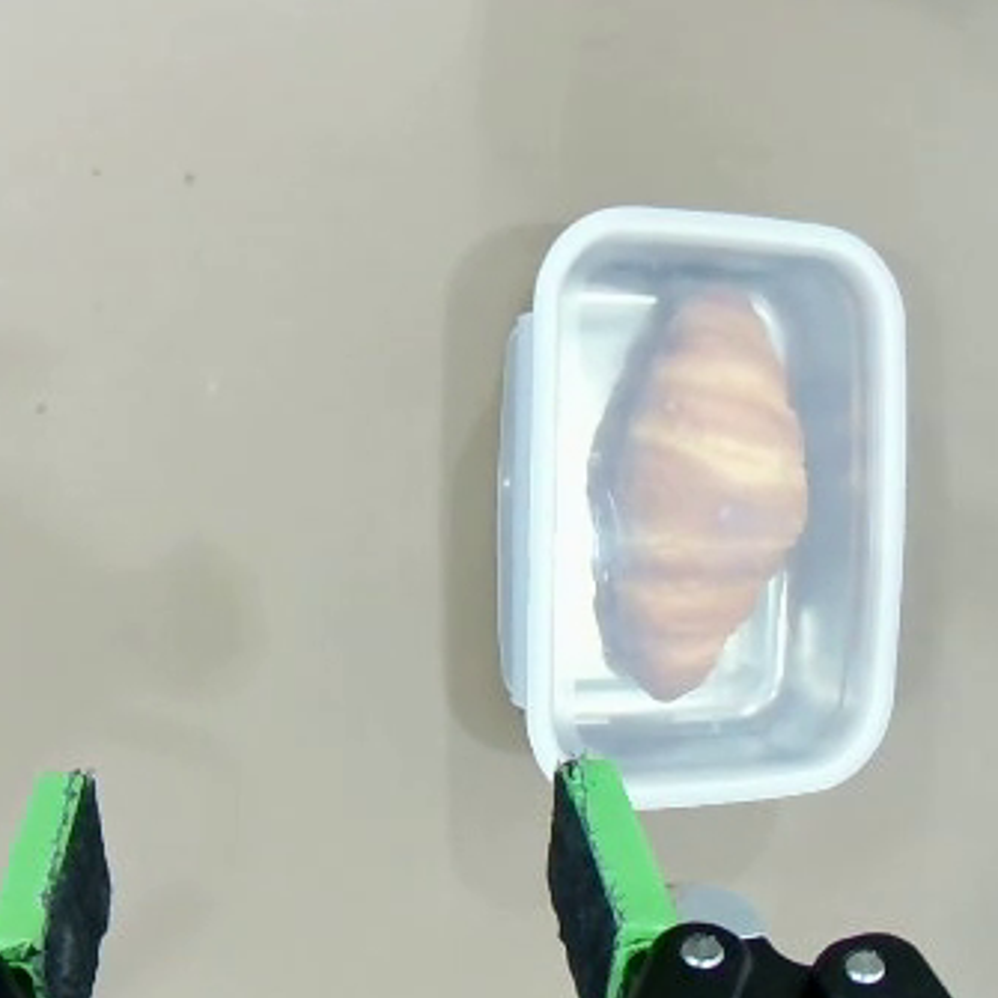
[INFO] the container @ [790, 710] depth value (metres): 0.395
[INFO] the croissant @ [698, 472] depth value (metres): 0.383
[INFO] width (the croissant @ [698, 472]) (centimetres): 7.7
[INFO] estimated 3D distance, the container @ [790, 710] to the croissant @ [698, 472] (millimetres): 101
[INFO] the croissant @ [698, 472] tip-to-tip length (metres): 0.138
